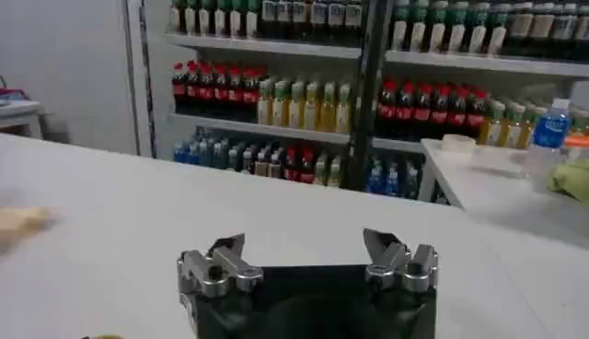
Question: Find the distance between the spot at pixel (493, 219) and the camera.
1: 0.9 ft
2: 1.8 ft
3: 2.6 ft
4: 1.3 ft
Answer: 2: 1.8 ft

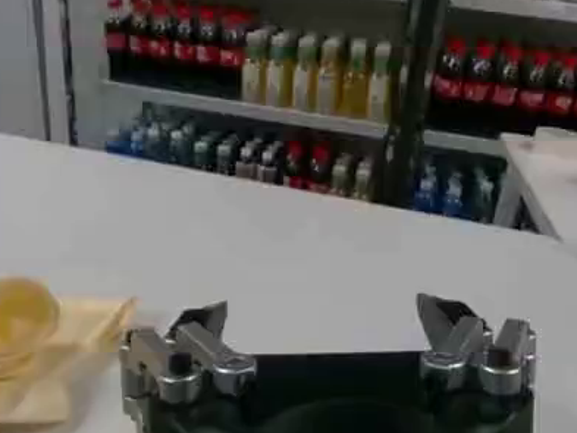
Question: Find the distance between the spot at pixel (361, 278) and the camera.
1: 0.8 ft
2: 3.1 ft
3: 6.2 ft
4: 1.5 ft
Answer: 4: 1.5 ft

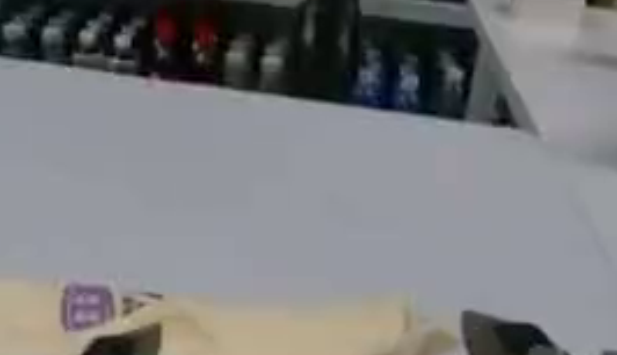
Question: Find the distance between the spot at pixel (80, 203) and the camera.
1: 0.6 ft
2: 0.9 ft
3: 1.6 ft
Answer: 3: 1.6 ft

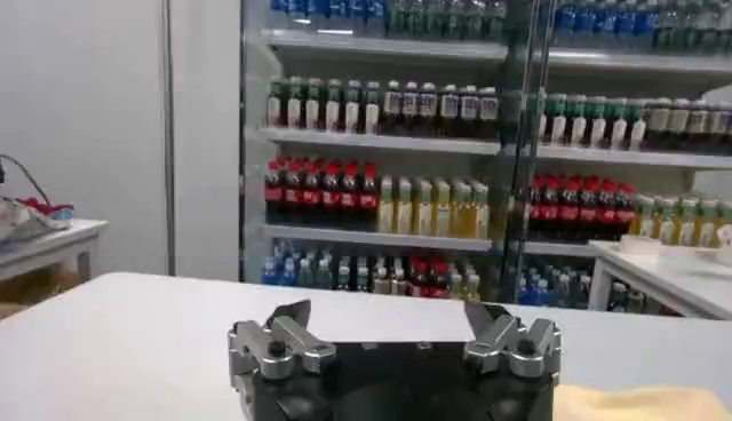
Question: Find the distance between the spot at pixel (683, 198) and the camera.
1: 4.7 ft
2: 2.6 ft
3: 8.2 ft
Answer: 1: 4.7 ft

